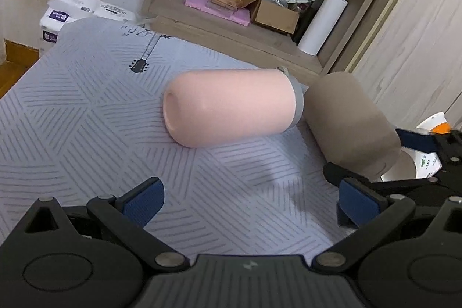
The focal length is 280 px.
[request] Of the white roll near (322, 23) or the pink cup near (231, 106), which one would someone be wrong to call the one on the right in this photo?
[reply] the pink cup
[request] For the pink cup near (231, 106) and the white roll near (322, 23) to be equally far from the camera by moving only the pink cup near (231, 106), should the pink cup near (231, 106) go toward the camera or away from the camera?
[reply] away from the camera
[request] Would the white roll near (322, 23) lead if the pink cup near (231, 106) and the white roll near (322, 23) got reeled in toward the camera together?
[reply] no
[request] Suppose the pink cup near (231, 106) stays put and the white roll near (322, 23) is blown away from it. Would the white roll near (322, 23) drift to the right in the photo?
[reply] yes
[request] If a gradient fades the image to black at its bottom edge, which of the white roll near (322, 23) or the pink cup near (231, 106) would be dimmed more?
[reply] the pink cup
